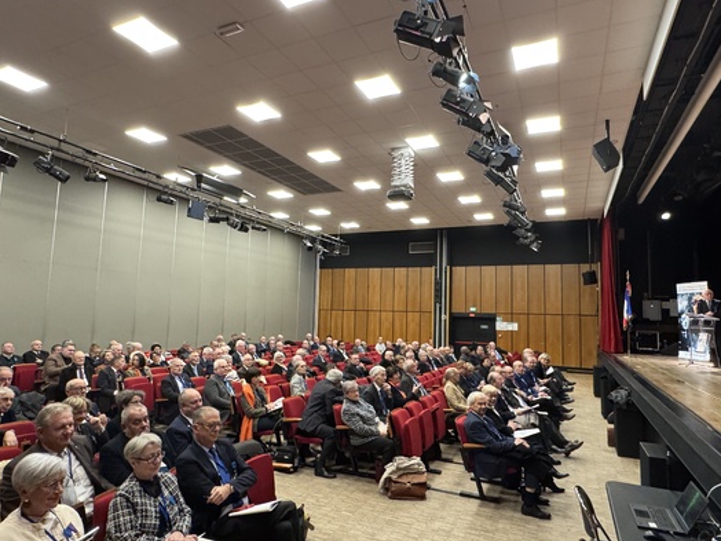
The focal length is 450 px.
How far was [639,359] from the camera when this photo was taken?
9.14m

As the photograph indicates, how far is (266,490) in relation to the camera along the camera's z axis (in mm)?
3220

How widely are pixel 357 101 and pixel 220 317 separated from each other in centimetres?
952

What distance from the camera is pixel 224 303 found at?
46.8 feet

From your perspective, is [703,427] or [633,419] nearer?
[703,427]

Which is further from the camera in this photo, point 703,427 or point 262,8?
point 262,8

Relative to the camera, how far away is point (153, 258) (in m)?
12.1

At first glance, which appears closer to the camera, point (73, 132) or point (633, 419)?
point (633, 419)

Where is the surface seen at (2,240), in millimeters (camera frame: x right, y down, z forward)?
(-7014, -590, 8949)

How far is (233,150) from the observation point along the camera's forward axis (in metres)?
8.71

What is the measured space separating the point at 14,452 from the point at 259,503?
165 cm

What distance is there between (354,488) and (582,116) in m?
6.09

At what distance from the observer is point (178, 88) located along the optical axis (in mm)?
6280

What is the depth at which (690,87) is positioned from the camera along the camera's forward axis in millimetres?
5203

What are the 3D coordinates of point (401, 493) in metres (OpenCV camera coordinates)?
(0.39, 2.16, 4.32)

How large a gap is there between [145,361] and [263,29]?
6271 mm

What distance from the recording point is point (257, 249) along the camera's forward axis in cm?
1578

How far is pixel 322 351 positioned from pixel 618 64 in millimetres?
8464

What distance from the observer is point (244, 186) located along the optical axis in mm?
11207

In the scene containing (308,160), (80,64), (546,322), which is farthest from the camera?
(546,322)

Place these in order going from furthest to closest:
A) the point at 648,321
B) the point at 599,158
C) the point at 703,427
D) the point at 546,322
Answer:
1. the point at 546,322
2. the point at 648,321
3. the point at 599,158
4. the point at 703,427

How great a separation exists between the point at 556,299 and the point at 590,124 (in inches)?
371

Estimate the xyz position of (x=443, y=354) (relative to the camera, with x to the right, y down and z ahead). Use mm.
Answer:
(2175, 2191, 11641)
